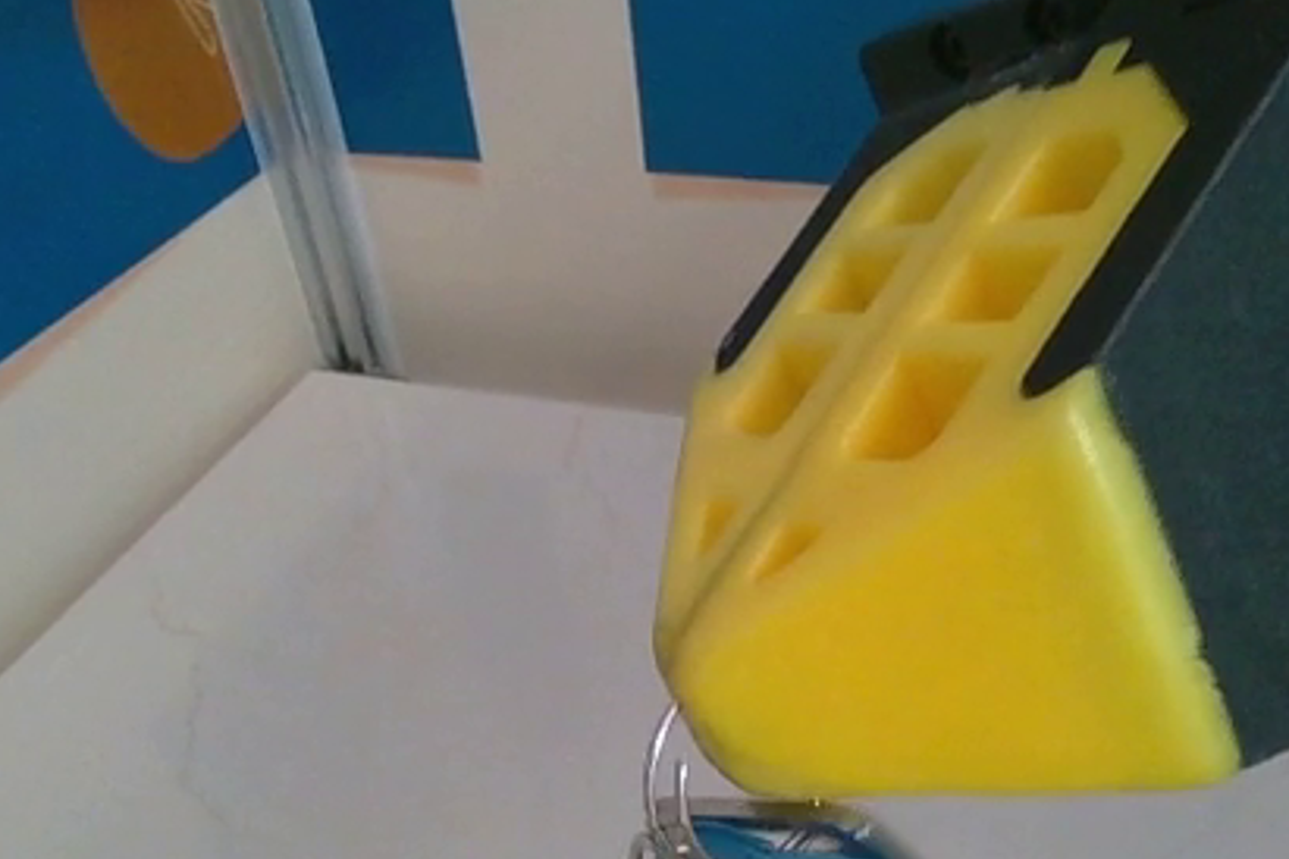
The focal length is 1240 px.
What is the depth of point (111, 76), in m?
0.661
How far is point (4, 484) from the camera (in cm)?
63.3
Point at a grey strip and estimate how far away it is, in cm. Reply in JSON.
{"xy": [327, 264], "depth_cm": 83.8}
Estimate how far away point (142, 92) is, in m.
0.684
